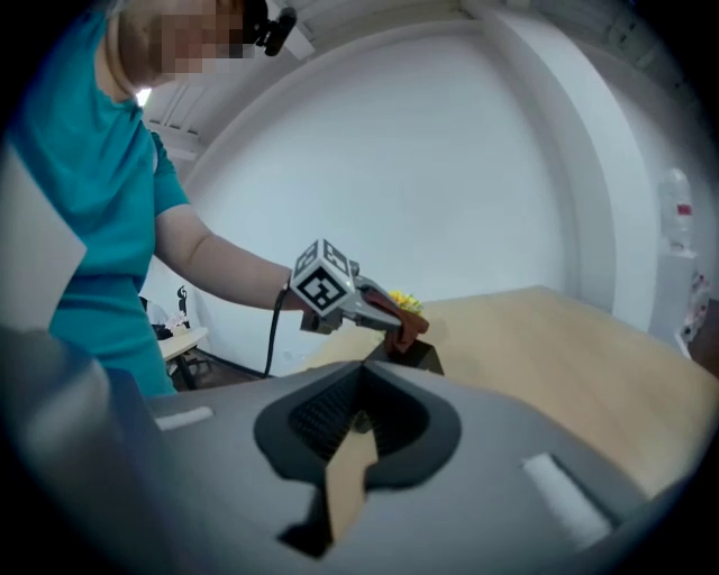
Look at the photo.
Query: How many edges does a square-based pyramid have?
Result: Eight
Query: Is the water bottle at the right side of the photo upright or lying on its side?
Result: Upright
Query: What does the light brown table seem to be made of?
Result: Wood or wood-look board
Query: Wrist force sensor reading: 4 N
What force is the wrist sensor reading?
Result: 4 N
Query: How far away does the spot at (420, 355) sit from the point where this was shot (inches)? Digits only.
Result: 11.2
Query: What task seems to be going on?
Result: A person in a teal shirt is using a hand-held gripper with a marker cube to handle an object at the table.
